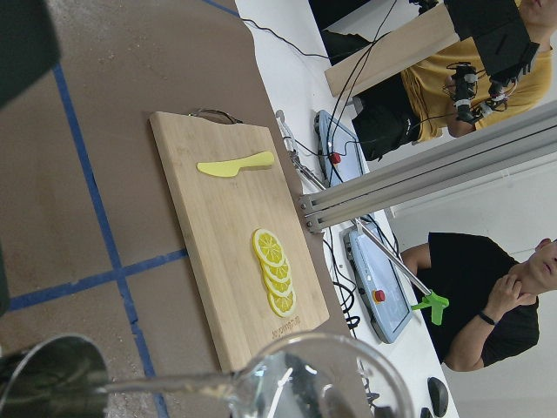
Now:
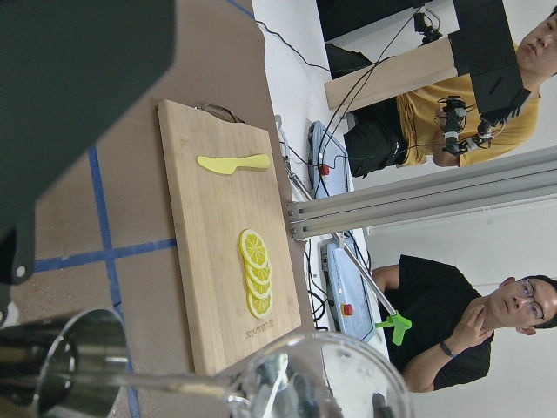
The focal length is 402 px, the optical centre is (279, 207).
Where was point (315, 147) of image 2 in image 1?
[323, 137]
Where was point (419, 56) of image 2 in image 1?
[416, 27]
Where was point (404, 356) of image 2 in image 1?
[447, 335]
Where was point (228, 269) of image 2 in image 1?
[244, 272]
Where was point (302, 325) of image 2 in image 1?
[331, 318]
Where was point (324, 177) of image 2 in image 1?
[336, 165]
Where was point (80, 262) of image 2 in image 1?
[90, 285]
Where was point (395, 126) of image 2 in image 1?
[404, 103]
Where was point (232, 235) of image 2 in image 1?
[244, 237]
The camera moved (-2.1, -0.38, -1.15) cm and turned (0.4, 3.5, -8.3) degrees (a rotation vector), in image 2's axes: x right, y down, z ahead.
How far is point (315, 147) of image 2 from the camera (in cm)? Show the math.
Match in image 1: (323, 137)
Lens distortion: small
With the camera's turn undone = (323, 137) rotated by (-0.4, -3.5, 8.3) degrees = (308, 146)
Shift in x = 308 − 315 = -7 px, too small to triangulate
Depth ≈ 110.0 cm
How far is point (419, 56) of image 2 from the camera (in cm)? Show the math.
Match in image 1: (416, 27)
Lens distortion: small
With the camera's turn undone = (416, 27) rotated by (-0.4, -3.5, 8.3) degrees = (412, 53)
Shift in x = 412 − 419 = -7 px, too small to triangulate
Depth ≈ 120.2 cm
